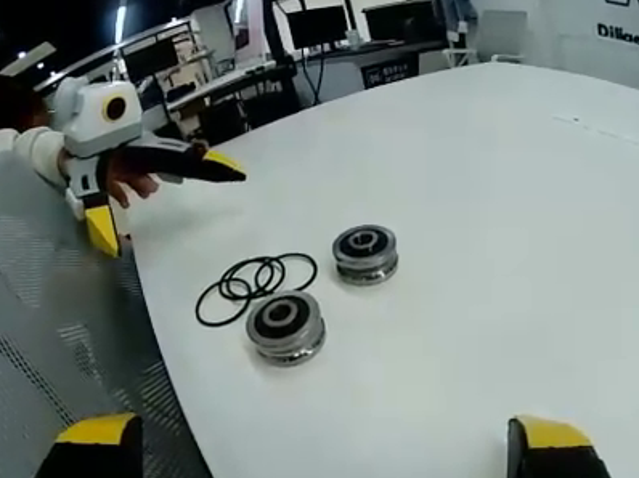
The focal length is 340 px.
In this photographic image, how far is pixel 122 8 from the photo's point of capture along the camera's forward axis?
3.25m

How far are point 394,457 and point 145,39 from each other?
564.6 centimetres

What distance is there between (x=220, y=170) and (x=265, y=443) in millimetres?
264

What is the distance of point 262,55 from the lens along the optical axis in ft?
2.26

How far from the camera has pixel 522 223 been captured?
0.22 m

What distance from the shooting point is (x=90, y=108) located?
0.22 m

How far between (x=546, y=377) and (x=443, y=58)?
97.89 inches

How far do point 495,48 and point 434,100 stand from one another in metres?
1.88

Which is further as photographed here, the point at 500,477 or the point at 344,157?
the point at 344,157

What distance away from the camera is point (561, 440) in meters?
0.07

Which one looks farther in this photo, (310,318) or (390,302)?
(390,302)

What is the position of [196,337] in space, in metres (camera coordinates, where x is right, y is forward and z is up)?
(-0.080, 0.205, -0.064)

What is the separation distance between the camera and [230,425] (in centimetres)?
14.7

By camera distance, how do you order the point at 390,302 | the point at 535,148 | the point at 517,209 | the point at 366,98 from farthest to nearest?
the point at 366,98 → the point at 535,148 → the point at 517,209 → the point at 390,302

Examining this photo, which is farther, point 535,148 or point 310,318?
point 535,148

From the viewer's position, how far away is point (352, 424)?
136mm

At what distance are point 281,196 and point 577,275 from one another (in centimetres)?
27.8

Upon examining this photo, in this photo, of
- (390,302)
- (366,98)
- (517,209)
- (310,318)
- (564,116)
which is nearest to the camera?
(310,318)

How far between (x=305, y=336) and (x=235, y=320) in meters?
0.07

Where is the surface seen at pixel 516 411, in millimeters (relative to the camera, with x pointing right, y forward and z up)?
(88, 118, -75)

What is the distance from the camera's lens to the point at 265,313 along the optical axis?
181 mm

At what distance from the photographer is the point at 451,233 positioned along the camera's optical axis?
234 mm

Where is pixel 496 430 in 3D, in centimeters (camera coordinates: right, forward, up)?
(7.7, 11.4, -8.0)
